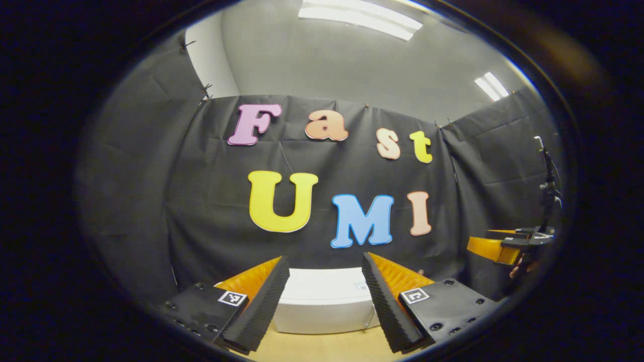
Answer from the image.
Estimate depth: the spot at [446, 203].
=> 88.9 centimetres
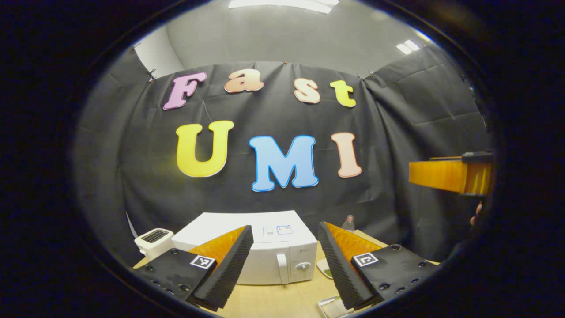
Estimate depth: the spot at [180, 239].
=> 27.8 centimetres
